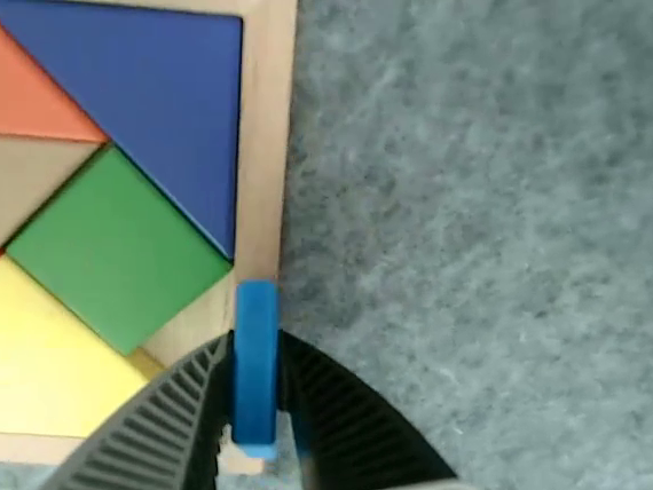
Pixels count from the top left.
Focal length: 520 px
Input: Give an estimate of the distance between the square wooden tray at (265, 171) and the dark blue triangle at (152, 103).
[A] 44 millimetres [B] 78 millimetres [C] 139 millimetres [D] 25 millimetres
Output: D
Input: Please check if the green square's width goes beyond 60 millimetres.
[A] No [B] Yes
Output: A
